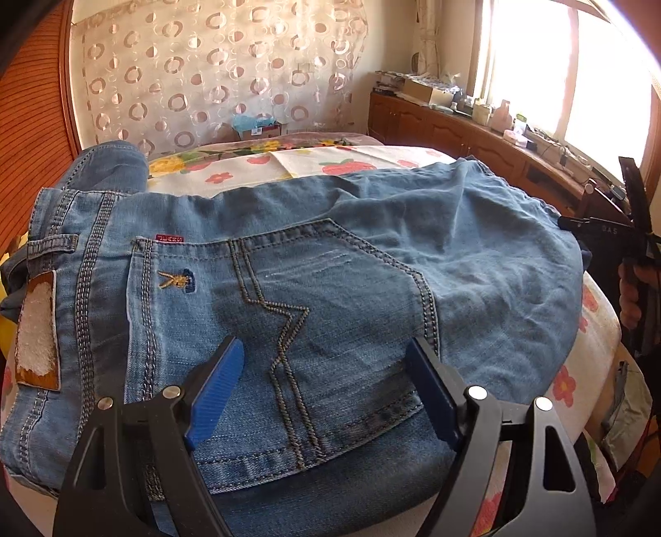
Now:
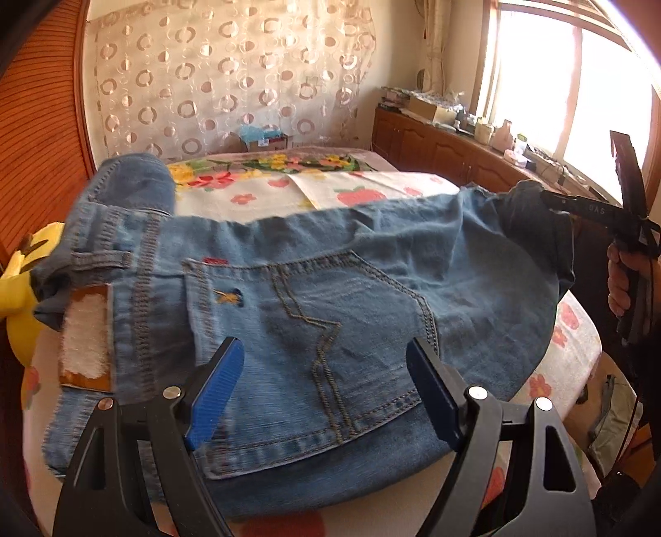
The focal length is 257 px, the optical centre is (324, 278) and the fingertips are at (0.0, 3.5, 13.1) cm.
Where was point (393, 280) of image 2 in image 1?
[382, 252]
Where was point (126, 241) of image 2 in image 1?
[76, 224]
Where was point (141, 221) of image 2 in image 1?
[95, 202]
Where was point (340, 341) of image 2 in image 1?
[308, 333]
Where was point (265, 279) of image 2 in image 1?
[223, 256]
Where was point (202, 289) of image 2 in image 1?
[146, 271]
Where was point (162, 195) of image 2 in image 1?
[132, 179]
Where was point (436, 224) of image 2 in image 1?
[433, 190]
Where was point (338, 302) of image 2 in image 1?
[308, 280]
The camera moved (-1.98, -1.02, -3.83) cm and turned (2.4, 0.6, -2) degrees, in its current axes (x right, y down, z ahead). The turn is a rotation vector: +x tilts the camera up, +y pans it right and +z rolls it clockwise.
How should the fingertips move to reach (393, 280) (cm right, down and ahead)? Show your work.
In image 1: (382, 252)
Lens distortion: small
Corrected for the turn = (382, 252) rotated by (-2.4, -0.6, 2) degrees = (380, 265)
Parallax in y = 265 - 280 = -15 px
Pixels from centre = 265 - 278 = -13 px
Depth = (focal length * move down - pixels from centre * move ahead) / parallax = (257 * (-1.02) - (-13) * (-3.83)) / (-15) = (-262.14 - 49.79) / (-15) = -311.93 / (-15) = 20.8 cm
Right of the camera: about 5.8 cm
Down from the camera: about 0.2 cm
Offset = (right, down, depth) - fingertips = (5.8, 0.2, 20.8) - (0.0, 3.5, 13.1) = (5.8, -3.3, 7.7) cm
Between the fingers? no
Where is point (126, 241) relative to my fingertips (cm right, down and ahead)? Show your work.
In image 1: (76, 224)
Lens distortion: too large to triangulate
Estimated depth: about 14.4 cm
Right of the camera: about -14.5 cm
Down from the camera: about -2.7 cm
Offset = (right, down, depth) - fingertips = (-14.5, -2.7, 14.4) - (0.0, 3.5, 13.1) = (-14.5, -6.2, 1.3) cm
Between the fingers? no
